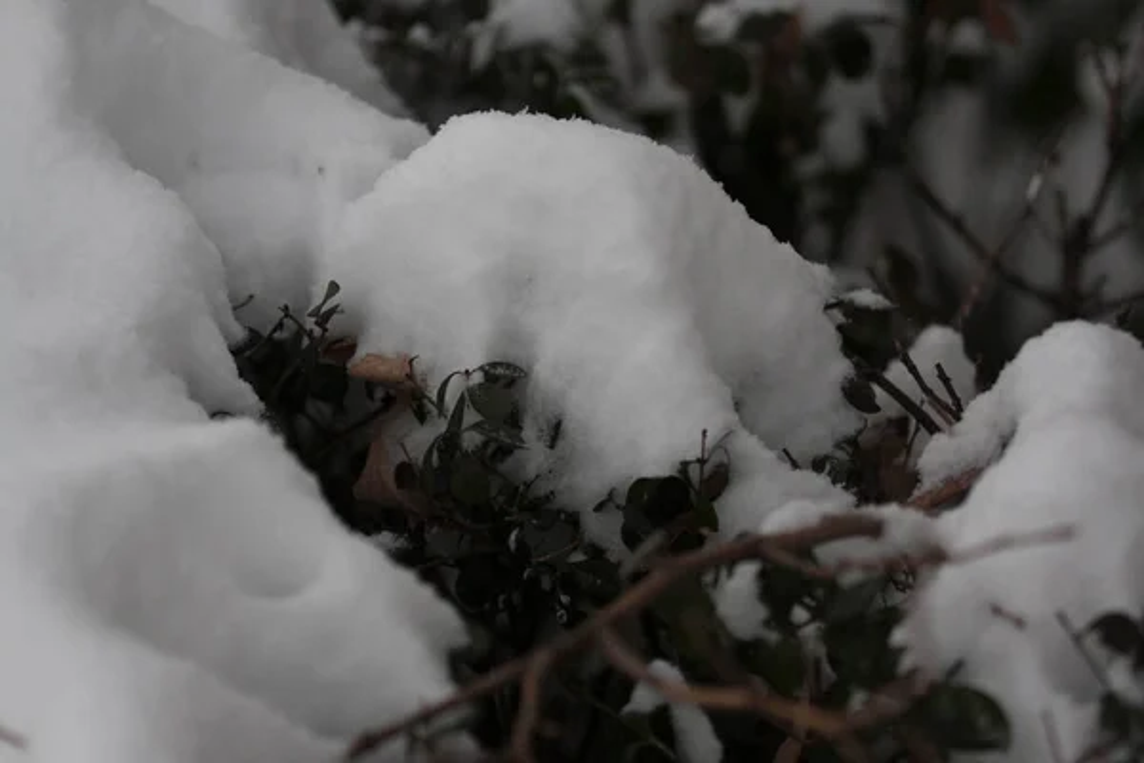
Next, the distance between the brown dried leaf at pixel <384, 477> and the thin twig at pixel <620, 613>. In cm, please.
14.1
What gripper opening do I need for the green leaf at pixel <965, 720> in cm?
1.7
What is the depth value of the thin twig at pixel <620, 613> in cm?
47.9
